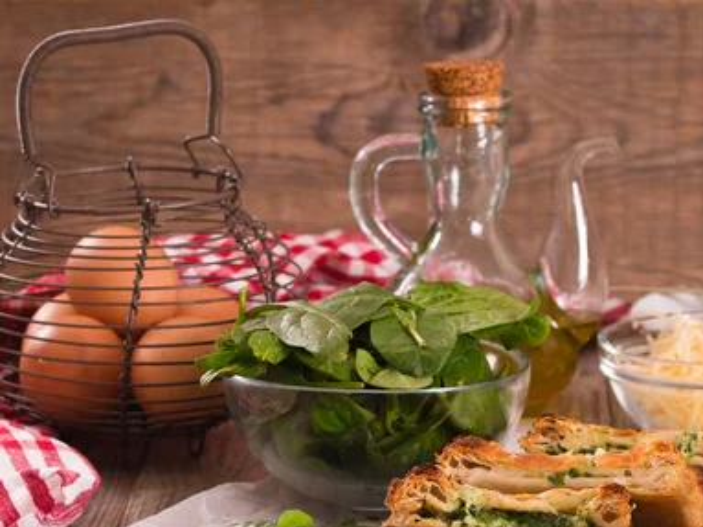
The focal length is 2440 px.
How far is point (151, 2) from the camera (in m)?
1.617
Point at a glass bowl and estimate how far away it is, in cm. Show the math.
Location: (369, 426)
Opposite edges: (248, 445), (524, 401)
Size in pixels = √((524 − 248)² + (445 − 401)²) = 279 px
Real size ≈ 12.7 cm
Distance from the camera = focal length × real size ÷ size in pixels = 2440 × 12.7 ÷ 279 = 111.1 cm
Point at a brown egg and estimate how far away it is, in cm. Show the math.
Location: (116, 280)
Opposite edges: (70, 256), (177, 307)
Size in pixels = √((177 − 70)² + (307 − 256)²) = 119 px
Real size ≈ 5.8 cm
Distance from the camera = focal length × real size ÷ size in pixels = 2440 × 5.8 ÷ 119 = 118.9 cm
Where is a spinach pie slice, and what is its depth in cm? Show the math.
Location: (584, 470)
Opposite edges: (437, 454), (702, 500)
Size in pixels = √((702 − 437)² + (500 − 454)²) = 269 px
Real size ≈ 11.4 cm
Distance from the camera = focal length × real size ÷ size in pixels = 2440 × 11.4 ÷ 269 = 103.4 cm
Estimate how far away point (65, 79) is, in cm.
163.9
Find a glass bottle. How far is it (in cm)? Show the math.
Location: (476, 219)
Opposite edges: (421, 94), (575, 366)
Size in pixels = √((575 − 421)² + (366 − 94)²) = 313 px
Real size ≈ 16.5 cm
Distance from the camera = focal length × real size ÷ size in pixels = 2440 × 16.5 ÷ 313 = 128.6 cm
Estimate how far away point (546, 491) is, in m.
1.020
